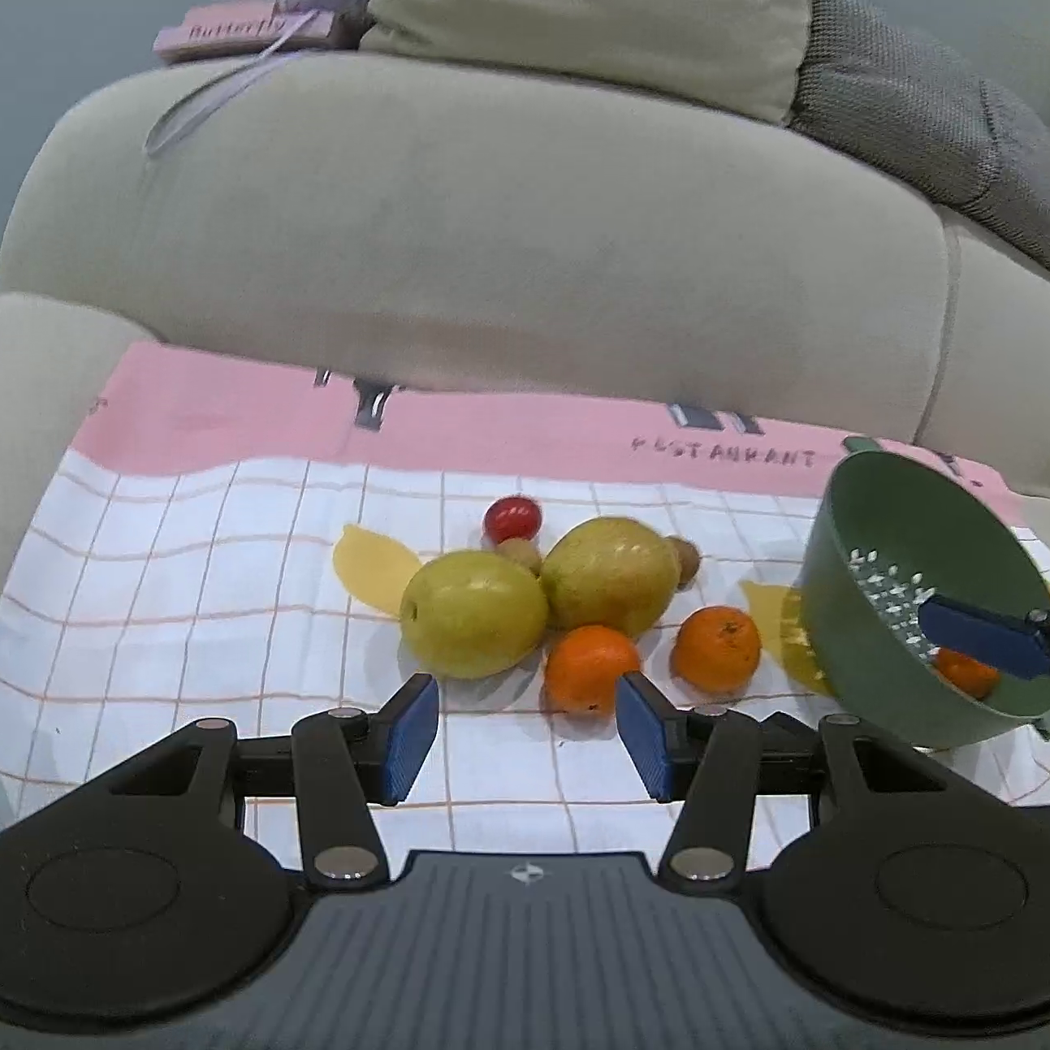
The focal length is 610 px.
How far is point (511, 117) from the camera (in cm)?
40.5
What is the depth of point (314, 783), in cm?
7.7
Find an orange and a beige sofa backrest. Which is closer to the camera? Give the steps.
Orange: at (719, 643), depth ≈ 27.8 cm
Beige sofa backrest: at (367, 214), depth ≈ 42.0 cm
Comparison: 27.8 < 42.0
Closer to the camera: orange
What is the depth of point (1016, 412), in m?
0.55
